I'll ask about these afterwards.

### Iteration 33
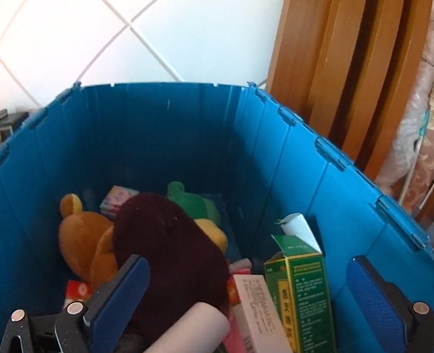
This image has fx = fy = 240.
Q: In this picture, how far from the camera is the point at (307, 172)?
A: About 28.0 centimeters
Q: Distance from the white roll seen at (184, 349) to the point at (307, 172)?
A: About 23.8 centimeters
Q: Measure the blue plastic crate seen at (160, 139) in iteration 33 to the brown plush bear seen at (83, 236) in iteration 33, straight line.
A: About 32.0 centimeters
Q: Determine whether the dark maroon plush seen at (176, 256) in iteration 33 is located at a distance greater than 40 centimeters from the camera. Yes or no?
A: No

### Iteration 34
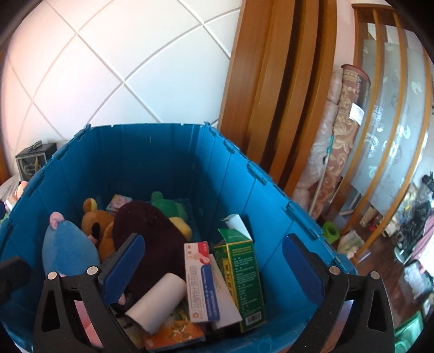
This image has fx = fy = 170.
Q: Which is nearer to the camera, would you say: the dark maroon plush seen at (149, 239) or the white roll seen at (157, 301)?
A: The white roll

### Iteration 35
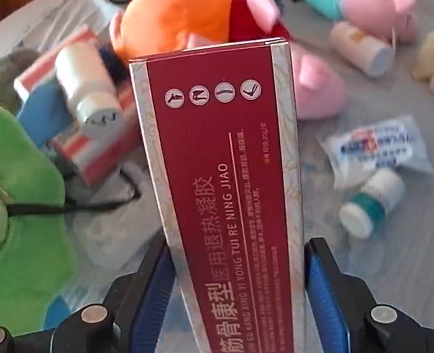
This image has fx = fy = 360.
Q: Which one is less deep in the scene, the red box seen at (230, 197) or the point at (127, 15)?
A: The red box seen at (230, 197)

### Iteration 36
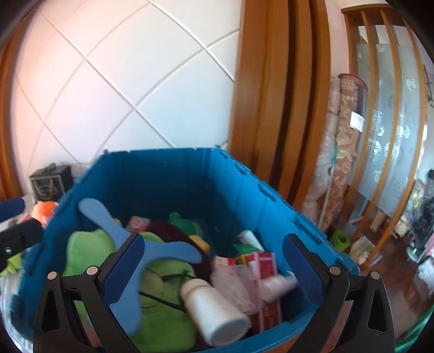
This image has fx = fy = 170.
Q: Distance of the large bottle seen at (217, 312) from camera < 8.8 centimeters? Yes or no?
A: No
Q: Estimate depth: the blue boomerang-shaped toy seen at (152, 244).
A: About 24.8 centimeters
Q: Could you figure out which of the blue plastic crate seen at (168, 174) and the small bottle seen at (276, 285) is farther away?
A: The blue plastic crate
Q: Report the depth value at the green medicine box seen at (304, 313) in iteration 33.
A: About 19.6 centimeters

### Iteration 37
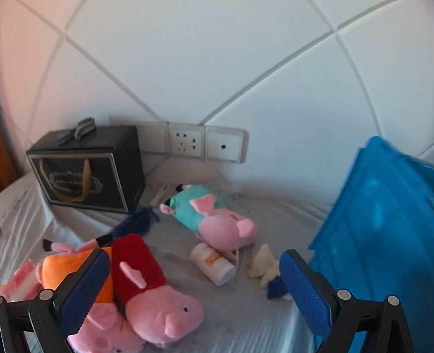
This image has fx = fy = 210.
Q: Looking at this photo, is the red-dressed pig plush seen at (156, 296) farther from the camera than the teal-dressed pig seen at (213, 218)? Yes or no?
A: No
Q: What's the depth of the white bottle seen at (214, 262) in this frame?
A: About 31.2 centimeters
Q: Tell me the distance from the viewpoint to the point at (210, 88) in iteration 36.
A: About 65.5 centimeters
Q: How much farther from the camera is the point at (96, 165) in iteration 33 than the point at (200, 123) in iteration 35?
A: 41.0 centimeters
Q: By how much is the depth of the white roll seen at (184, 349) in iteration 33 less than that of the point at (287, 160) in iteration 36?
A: 55.9 centimeters
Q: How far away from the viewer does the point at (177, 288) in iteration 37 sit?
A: About 30.6 centimeters
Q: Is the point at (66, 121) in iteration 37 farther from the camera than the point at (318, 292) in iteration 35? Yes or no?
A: Yes
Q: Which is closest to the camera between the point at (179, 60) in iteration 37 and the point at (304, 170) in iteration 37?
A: The point at (179, 60) in iteration 37
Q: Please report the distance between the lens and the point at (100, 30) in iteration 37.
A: About 30.0 centimeters
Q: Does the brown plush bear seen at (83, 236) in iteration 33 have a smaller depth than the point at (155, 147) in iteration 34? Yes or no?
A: Yes
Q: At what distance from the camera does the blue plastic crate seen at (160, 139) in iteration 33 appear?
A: About 53.1 centimeters
